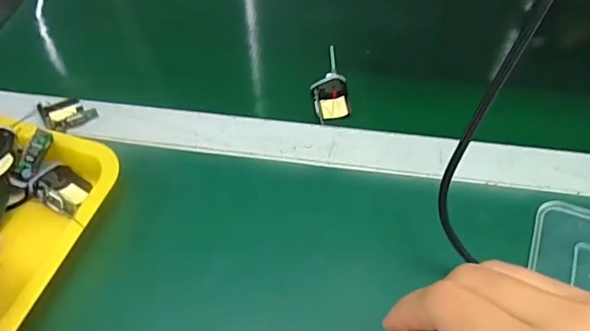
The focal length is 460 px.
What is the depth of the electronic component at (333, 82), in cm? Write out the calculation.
Edges: (330, 45), (345, 117)
Actual size ≈ 7.7 cm
Size in the image = sqrt((345 - 330)^2 + (117 - 45)^2) = 74 px
Depth = focal length * actual size / size in the image = 460 * 7.7 / 74 = 47.9 cm
